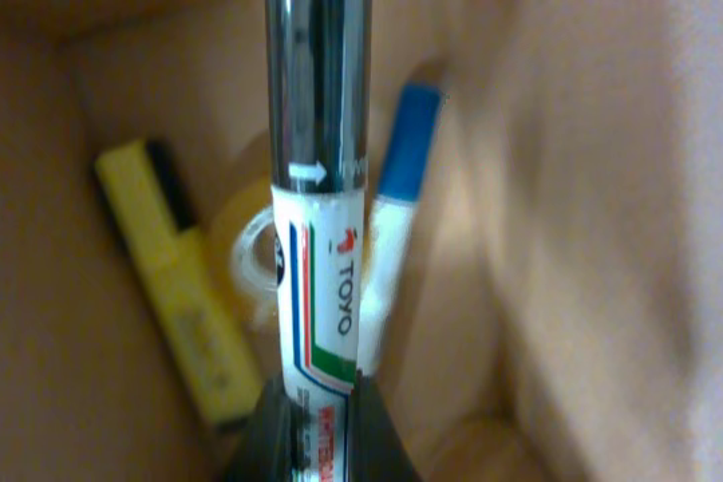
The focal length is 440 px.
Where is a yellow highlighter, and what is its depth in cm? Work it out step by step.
Location: (164, 241)
Edges: (149, 299), (207, 274)
Size in the image = √((207 - 149)² + (299 - 274)²) = 63 px
True size ≈ 2.3 cm
Depth = focal length × true size / size in the image = 440 × 2.3 / 63 = 16.1 cm
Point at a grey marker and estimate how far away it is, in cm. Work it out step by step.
Location: (319, 28)
Edges: (271, 97), (367, 97)
Size in the image = 367 - 271 = 96 px
True size ≈ 1.4 cm
Depth = focal length × true size / size in the image = 440 × 1.4 / 96 = 6.4 cm
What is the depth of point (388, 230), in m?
0.152
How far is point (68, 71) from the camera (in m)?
0.150
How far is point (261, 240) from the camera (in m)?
0.155
